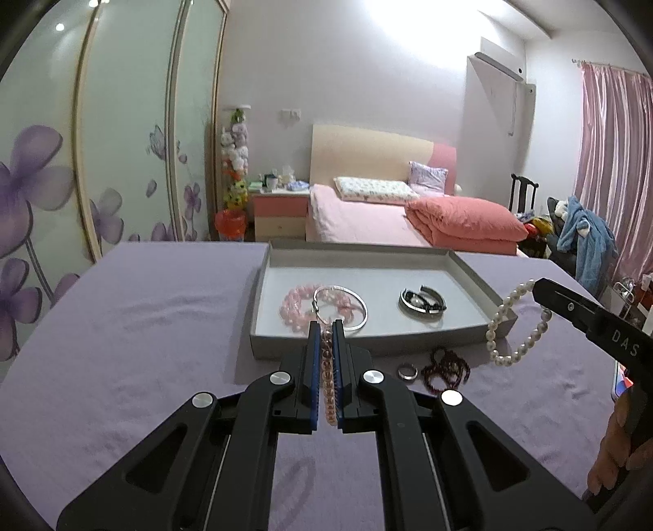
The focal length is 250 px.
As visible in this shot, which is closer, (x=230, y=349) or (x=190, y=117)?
(x=230, y=349)

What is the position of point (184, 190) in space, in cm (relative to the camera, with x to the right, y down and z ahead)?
(-94.9, -50.4, 144.8)

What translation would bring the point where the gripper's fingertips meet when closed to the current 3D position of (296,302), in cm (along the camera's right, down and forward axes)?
(-3.5, 1.1, 17.4)

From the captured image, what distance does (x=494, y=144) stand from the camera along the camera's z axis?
2.186 meters

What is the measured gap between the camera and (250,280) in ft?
1.150

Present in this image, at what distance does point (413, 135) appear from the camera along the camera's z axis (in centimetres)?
210.2

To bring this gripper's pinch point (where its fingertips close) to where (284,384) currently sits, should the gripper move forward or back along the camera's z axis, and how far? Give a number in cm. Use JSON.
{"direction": "back", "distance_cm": 5.6}

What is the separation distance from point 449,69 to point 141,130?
106.38 inches

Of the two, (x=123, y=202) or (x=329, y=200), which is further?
(x=329, y=200)

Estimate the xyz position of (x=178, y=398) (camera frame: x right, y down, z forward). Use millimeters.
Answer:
(-131, 119, 173)

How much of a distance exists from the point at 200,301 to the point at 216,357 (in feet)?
0.334

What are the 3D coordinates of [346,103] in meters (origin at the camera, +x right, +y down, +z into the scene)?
(0.183, -1.442, 1.909)

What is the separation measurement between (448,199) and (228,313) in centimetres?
147.8

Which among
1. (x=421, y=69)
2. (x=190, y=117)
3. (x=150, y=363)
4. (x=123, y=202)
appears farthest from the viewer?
(x=421, y=69)

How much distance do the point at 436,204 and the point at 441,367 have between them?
4.221 ft

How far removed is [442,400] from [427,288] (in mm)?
311

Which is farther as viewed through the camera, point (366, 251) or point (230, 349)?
point (366, 251)

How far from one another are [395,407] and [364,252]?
362 millimetres

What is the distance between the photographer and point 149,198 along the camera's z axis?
3.446 ft

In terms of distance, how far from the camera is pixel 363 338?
22.5 cm

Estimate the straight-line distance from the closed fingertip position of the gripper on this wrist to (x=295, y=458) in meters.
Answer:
0.113

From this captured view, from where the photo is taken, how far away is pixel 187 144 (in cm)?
138.0

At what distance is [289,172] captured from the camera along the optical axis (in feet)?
6.660

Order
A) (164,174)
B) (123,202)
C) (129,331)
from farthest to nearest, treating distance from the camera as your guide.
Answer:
(164,174), (123,202), (129,331)

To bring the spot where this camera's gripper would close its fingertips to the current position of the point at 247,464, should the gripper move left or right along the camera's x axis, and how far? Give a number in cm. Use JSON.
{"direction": "left", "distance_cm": 1.8}

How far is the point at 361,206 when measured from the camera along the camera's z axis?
5.851 feet

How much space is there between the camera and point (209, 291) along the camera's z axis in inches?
12.47
